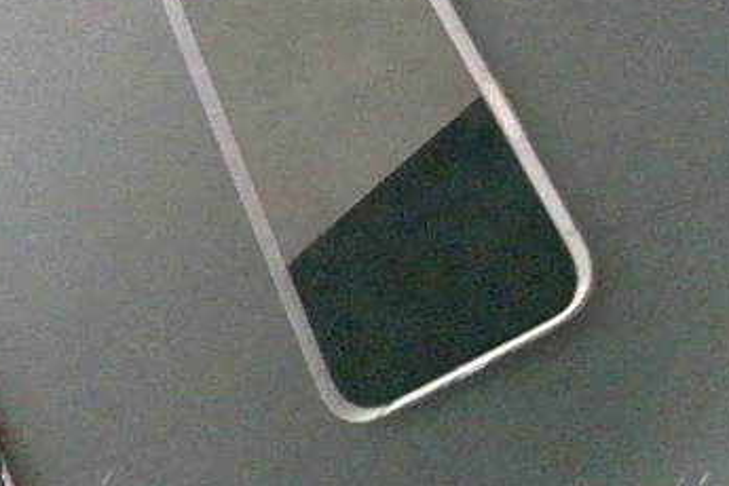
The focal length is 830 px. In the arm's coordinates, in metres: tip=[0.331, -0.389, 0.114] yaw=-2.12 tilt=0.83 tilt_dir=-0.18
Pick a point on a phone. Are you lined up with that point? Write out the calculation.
Phone: pixel (423, 248)
Going straight down, the gripper lands at: (547, 438)
Offset right in the picture ≈ -0.027 m
Offset up in the picture ≈ 0.044 m
Picture right, in the arm's axes = (cos(yaw), sin(yaw)) = (cos(-2.12), sin(-2.12)) = (-0.522, -0.853)
Picture up, in the arm's axes = (-sin(yaw), cos(yaw)) = (0.853, -0.522)
Move = offset right × picture right + offset up × picture up = -0.027 × (-0.522, -0.853) + 0.044 × (0.853, -0.522) = (0.052, 0.000) m
Goal = tip + move = (0.331, -0.389) + (0.052, 0.000) = (0.383, -0.389) m
Length of the move = √(0.052² + 0.000²) = 0.052 m
Lined up (within 0.02 m)? 0.052 ≥ 0.02, so no
